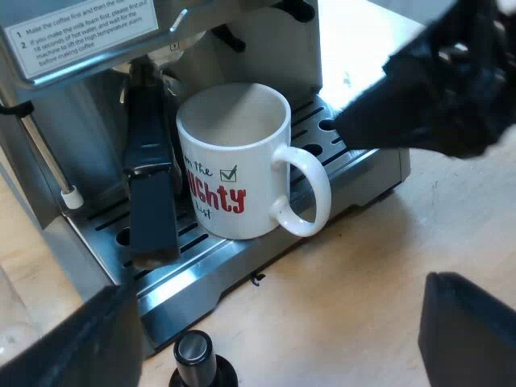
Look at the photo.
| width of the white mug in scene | 0.090 meters |
